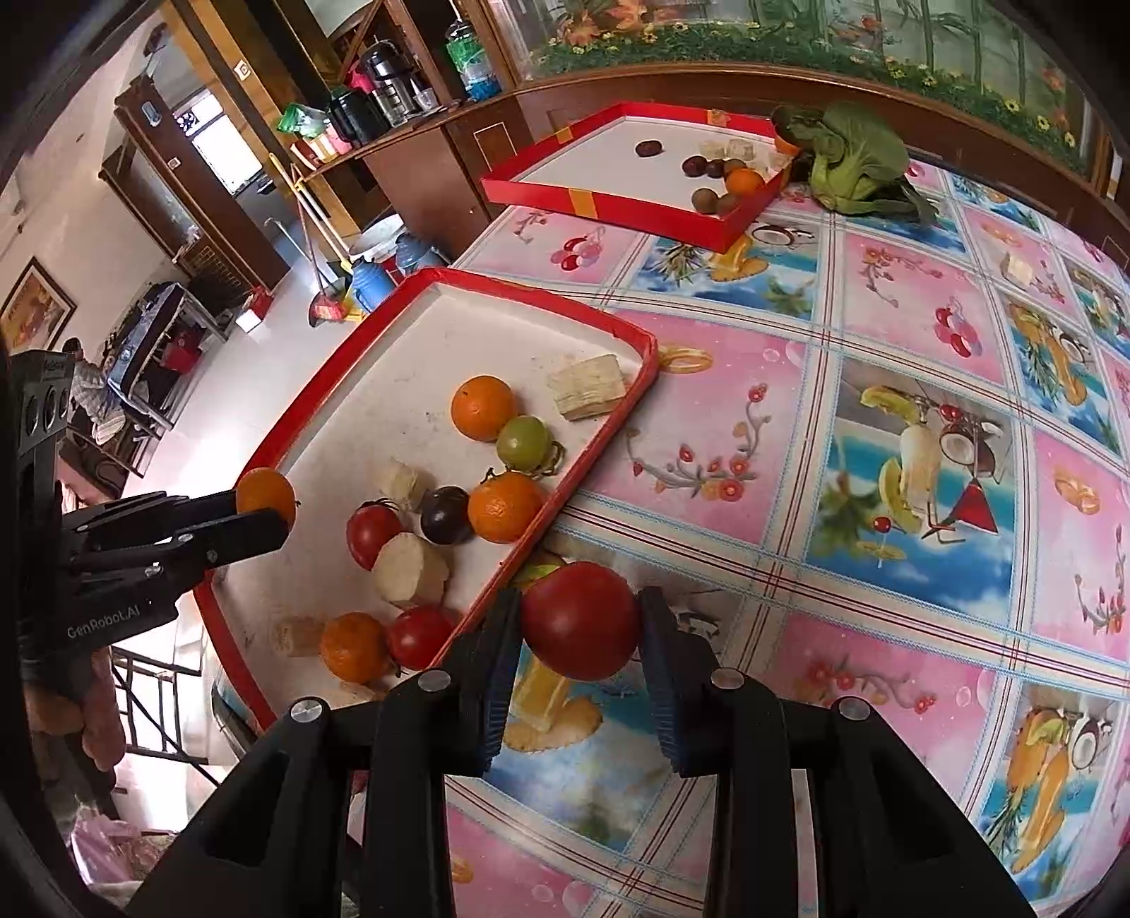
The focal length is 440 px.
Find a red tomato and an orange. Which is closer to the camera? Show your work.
Red tomato: at (578, 613), depth ≈ 10.4 cm
Orange: at (484, 403), depth ≈ 21.5 cm
Compare the depths: 10.4 < 21.5
Closer to the camera: red tomato
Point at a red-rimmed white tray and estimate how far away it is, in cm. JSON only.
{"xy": [586, 170], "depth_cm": 36.4}
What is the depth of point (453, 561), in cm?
21.2
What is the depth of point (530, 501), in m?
0.191
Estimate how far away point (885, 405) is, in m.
0.190
